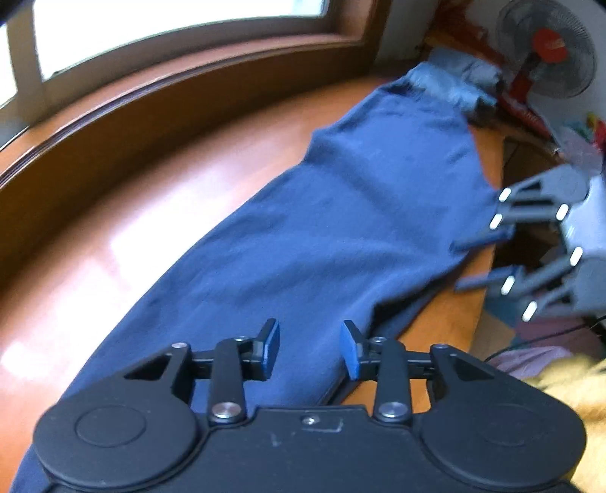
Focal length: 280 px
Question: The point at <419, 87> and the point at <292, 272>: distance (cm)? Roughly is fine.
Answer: Approx. 63 centimetres.

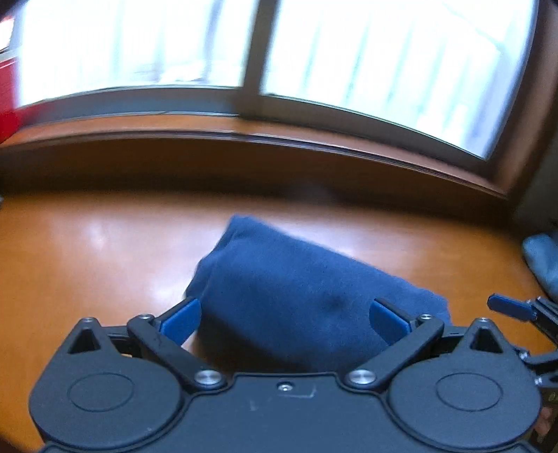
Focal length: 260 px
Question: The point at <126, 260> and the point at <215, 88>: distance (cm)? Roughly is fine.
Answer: Approx. 38 centimetres.

